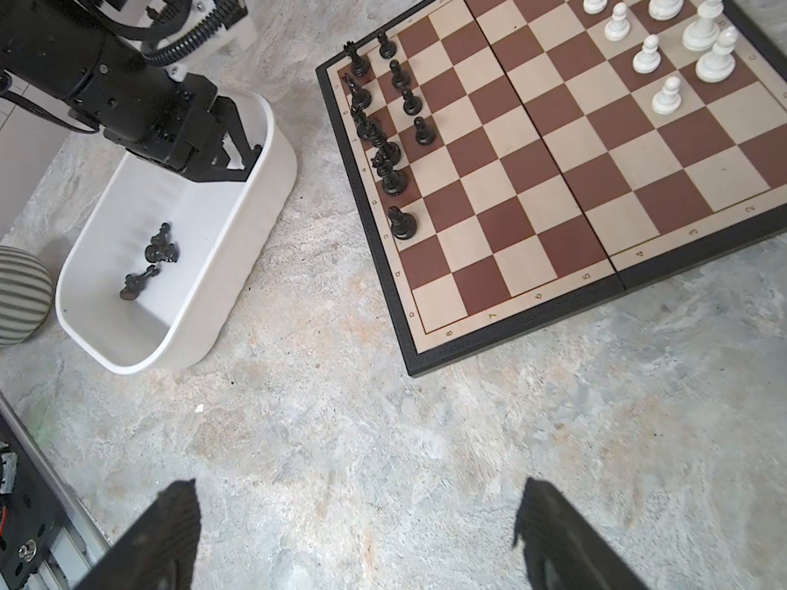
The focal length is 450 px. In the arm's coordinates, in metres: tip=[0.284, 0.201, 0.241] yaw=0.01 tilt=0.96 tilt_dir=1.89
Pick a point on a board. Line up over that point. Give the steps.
Board: pixel (606, 166)
Where the gripper would land: (494, 481)
Gap right in the picture: about 0.100 m
Gap up in the picture: about 0.180 m
Picture right, in the arm's axes = (cos(yaw), sin(yaw)) = (cos(0.01), sin(0.01)) = (1.000, 0.010)
Picture up, in the arm's axes = (-sin(yaw), cos(yaw)) = (-0.010, 1.000)
Move = gap right * picture right + gap up * picture up = 0.100 * (1.000, 0.010) + 0.180 * (-0.010, 1.000) = (0.098, 0.181) m
New position = tip + move = (0.284, 0.201) + (0.098, 0.181) = (0.382, 0.382) m
Distance to move = sqrt(0.098^2 + 0.181^2) = 0.206 m
Lined up before moving (within 0.02 m)? 0.206 >= 0.02, so no
